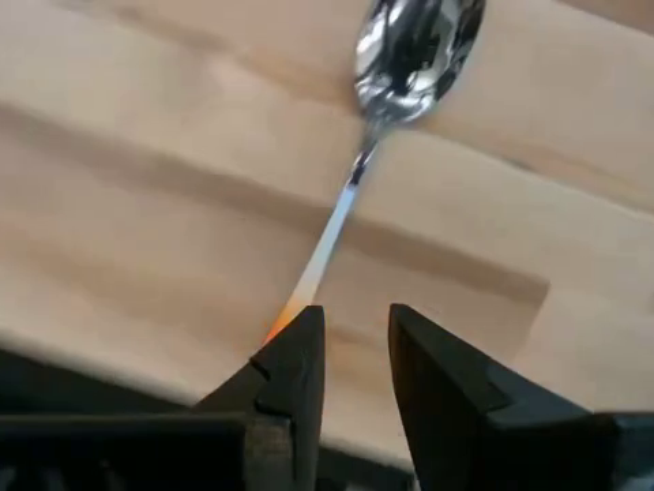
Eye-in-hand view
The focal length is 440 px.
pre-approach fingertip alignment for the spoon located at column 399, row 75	right 0.017m, then up 0.057m
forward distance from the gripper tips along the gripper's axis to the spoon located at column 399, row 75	0.065m
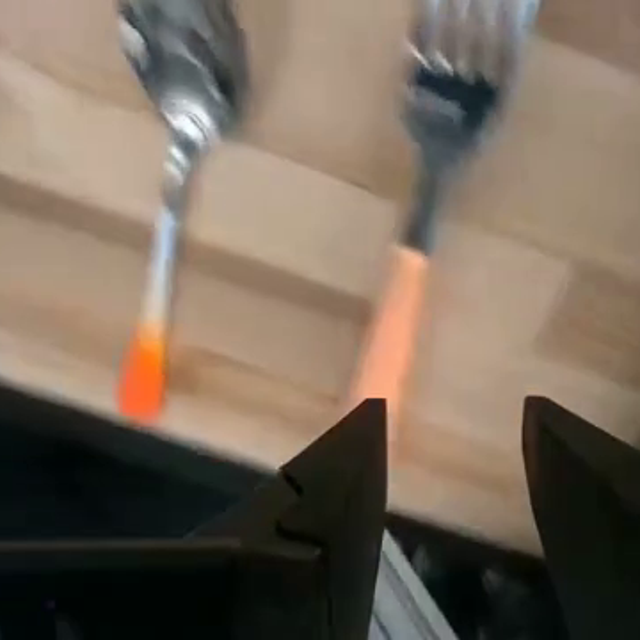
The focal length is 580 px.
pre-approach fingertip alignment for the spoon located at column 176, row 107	left 0.077m, then up 0.055m
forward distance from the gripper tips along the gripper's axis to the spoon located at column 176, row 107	0.081m
